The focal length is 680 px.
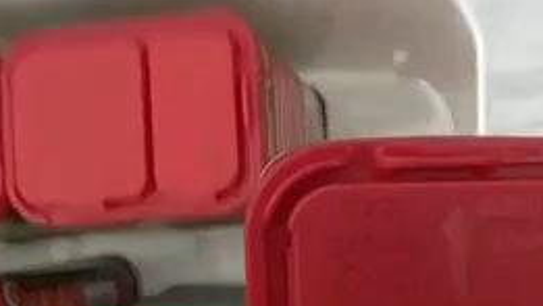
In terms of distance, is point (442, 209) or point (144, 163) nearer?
point (442, 209)

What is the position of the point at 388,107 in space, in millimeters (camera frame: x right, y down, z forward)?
(41, -16, 236)

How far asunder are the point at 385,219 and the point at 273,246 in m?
0.013

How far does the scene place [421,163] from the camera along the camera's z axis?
0.245ft

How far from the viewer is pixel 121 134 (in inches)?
6.58

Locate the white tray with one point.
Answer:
[444,13]

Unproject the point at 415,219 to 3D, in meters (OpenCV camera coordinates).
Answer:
(0.016, 0.007, 0.073)

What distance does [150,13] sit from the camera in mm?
185

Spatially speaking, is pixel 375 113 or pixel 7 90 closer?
pixel 7 90

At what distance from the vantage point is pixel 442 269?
7.3 cm

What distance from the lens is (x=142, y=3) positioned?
0.600ft

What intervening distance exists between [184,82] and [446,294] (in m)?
0.104

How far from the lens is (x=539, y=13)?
22.9 cm

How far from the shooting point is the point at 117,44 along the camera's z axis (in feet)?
0.557

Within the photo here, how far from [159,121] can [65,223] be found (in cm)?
3.3

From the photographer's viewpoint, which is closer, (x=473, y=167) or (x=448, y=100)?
(x=473, y=167)

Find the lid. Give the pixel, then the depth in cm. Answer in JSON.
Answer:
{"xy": [444, 259], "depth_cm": 7.3}

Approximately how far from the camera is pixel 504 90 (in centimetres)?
22.9

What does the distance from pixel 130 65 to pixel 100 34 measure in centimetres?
1.1
